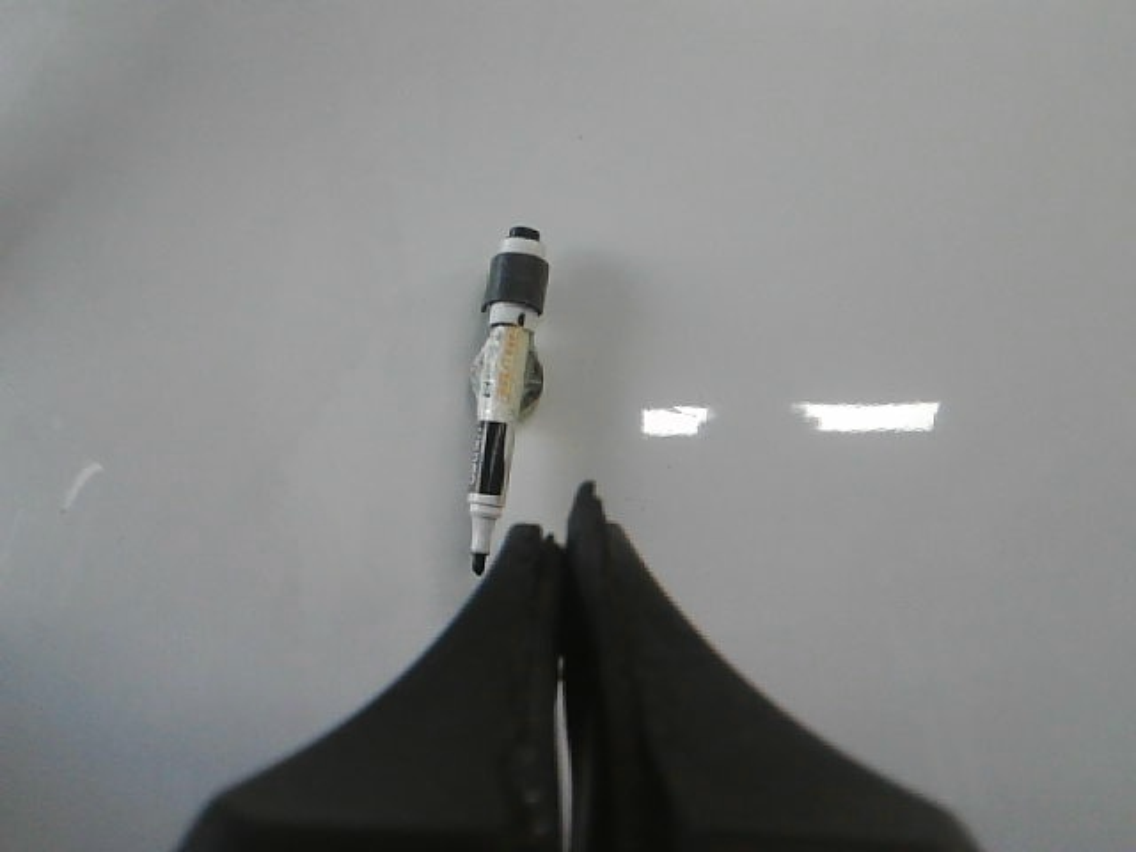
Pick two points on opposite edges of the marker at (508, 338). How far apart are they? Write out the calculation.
True span ≈ 11.3 cm
Endpoints: (501, 507), (514, 227)
Span in the image = √((514 - 501)² + (507 - 227)²) = 280 px
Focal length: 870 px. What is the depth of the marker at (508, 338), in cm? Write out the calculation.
Distance = focal length × true span / span in the image = 870 × 11.3 / 280 = 35.1 cm
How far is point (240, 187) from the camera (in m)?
0.382
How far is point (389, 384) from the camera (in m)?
0.368
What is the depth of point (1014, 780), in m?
0.345
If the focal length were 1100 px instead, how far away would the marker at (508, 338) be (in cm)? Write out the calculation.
Distance = focal length × true span / span in the image = 1100 × 11.3 / 280 = 44.4 cm
